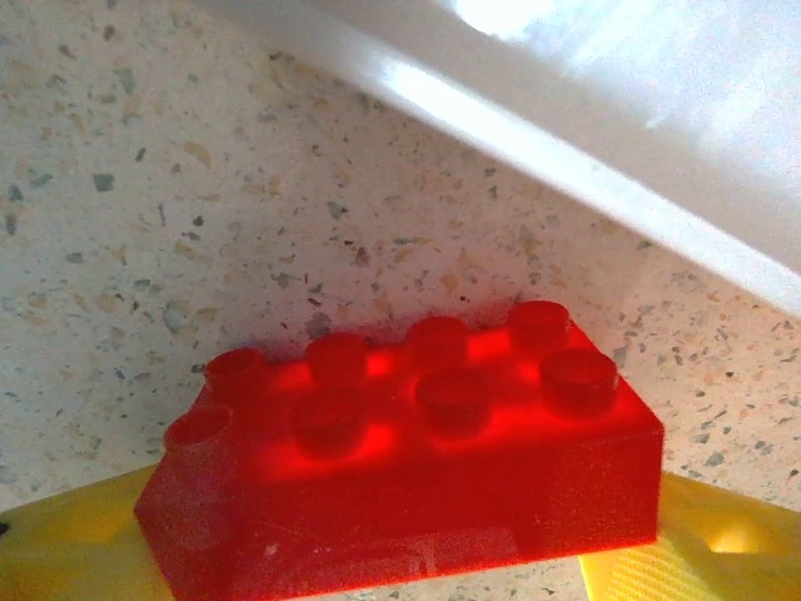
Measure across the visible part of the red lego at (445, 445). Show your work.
True size: about 6.1 cm
Opposite edges: (142, 494), (652, 412)
Size in the image = sqrt((652 - 142)^2 + (494 - 412)^2) = 517 px
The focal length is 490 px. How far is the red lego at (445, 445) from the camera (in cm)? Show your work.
Distance from the camera = focal length * true size / size in the image = 490 * 6.1 / 517 = 5.8 cm
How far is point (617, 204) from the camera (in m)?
0.077
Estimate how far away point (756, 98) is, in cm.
7.2
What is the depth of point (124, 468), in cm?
9.2
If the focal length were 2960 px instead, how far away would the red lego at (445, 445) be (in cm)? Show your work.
Distance from the camera = focal length * true size / size in the image = 2960 * 6.1 / 517 = 34.9 cm
